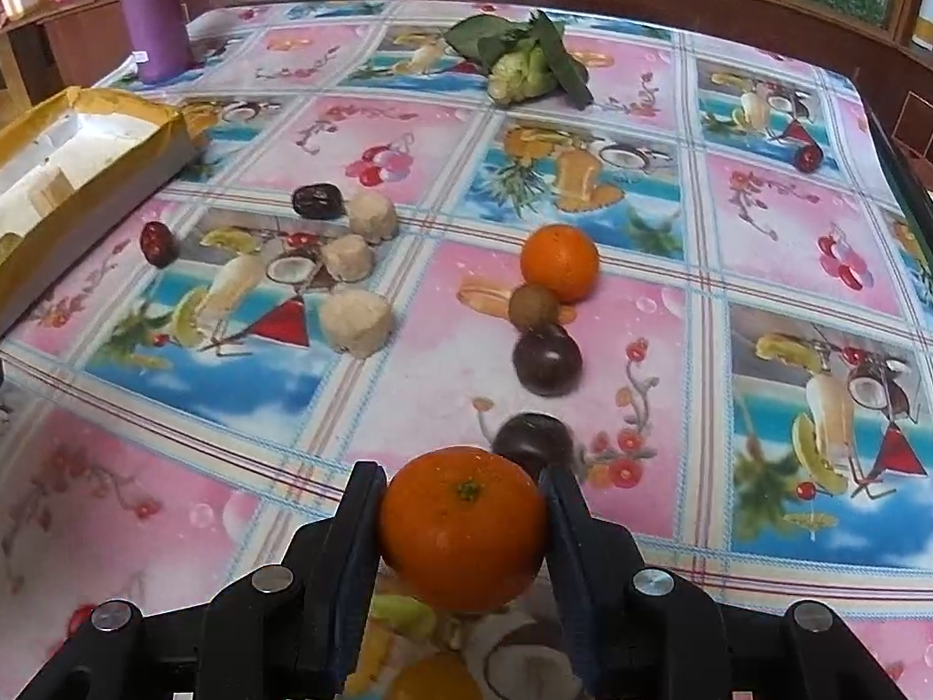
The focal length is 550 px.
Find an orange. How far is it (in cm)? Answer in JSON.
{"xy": [556, 258], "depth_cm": 22.5}
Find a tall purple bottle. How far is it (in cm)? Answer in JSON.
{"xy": [147, 21], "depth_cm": 40.9}
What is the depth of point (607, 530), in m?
0.093
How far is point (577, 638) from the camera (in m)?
0.075
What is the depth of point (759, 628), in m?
0.067
